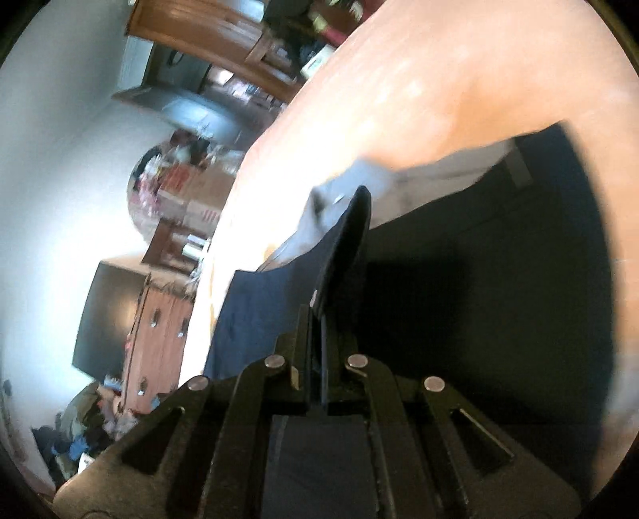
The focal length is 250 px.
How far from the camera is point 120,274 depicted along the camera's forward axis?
137.7cm

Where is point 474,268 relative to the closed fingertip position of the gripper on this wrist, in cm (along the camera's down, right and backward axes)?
(-3.1, 10.5, -1.3)

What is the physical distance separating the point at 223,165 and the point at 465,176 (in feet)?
6.86

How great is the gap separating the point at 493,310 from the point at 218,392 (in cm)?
15.2

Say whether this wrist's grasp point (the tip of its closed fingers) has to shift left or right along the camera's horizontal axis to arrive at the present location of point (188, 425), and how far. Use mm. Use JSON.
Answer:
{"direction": "left", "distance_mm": 37}

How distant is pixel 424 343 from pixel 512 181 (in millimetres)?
135

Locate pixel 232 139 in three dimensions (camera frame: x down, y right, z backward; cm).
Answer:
(-116.6, -81.7, -210.7)

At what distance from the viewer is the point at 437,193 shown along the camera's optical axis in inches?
7.57

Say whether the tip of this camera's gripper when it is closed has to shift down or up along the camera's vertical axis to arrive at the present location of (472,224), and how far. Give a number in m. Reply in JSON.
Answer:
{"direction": "up", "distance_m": 0.062}

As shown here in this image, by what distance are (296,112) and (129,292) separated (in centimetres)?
155.9

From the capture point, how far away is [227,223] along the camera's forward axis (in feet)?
2.95

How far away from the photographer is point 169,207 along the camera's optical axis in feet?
5.18

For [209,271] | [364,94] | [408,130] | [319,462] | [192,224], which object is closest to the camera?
[319,462]

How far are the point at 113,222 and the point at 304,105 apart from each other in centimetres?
179.6

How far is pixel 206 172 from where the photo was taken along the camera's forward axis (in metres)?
1.78

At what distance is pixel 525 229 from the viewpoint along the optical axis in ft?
0.38

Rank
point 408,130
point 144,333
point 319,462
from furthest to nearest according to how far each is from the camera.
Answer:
point 144,333, point 408,130, point 319,462

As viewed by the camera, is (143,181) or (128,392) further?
(143,181)

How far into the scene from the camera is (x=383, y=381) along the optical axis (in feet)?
0.24

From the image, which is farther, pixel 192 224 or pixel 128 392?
pixel 192 224

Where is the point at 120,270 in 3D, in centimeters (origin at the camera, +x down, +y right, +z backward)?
(8.2, -142.8, -139.3)

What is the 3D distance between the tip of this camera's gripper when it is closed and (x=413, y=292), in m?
0.09

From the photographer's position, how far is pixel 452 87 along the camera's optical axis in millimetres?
213

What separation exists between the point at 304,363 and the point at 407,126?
0.30 metres

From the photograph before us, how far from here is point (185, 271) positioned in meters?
1.71

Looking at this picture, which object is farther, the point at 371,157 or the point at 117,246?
the point at 117,246

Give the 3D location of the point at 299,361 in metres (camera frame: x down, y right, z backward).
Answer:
(0.038, -0.006, -0.085)
